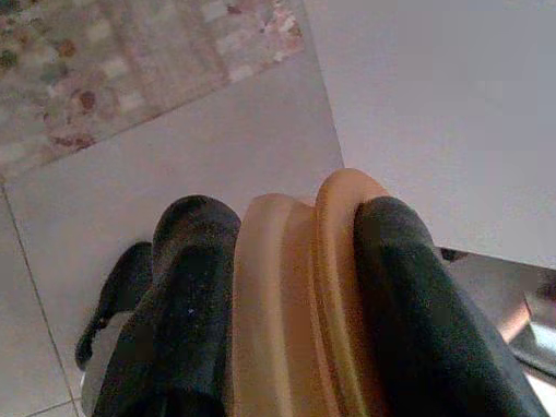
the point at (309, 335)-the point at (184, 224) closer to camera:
point at (309, 335)
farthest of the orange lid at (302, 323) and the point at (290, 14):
point at (290, 14)
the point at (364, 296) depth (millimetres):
71
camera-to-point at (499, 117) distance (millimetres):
387
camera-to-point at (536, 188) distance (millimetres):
376
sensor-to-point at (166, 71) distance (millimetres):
621
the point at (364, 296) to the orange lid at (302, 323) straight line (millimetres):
12
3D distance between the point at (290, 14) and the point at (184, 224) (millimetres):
636
